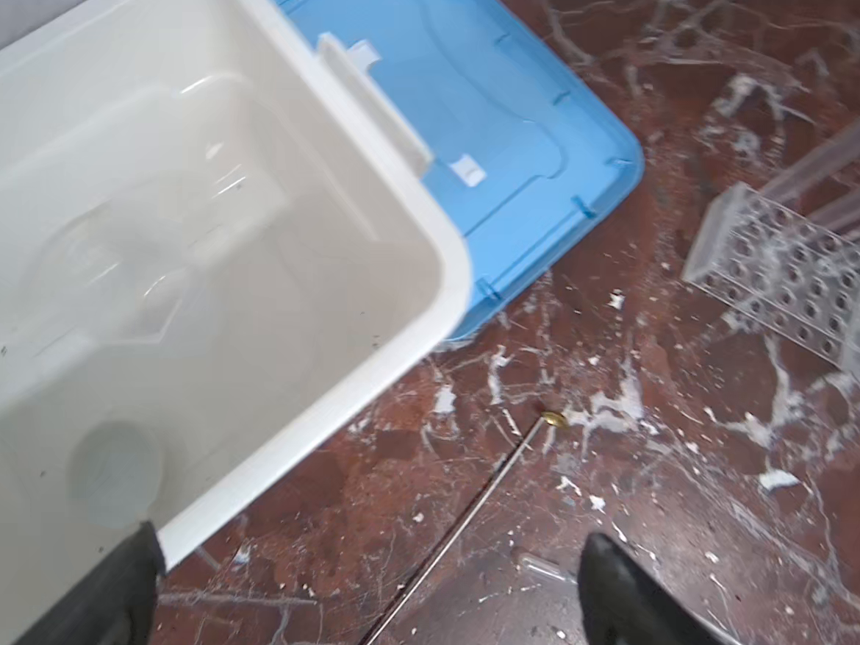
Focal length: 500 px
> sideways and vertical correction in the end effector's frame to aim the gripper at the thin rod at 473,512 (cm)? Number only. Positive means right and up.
7.6, -20.3
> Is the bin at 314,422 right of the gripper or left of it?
left
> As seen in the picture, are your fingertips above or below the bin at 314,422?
below
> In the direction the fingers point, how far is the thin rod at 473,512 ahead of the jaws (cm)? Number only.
17.8
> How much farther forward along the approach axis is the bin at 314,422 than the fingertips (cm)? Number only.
9.3
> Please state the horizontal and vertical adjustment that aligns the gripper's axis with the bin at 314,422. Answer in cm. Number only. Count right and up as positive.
-2.0, -4.9
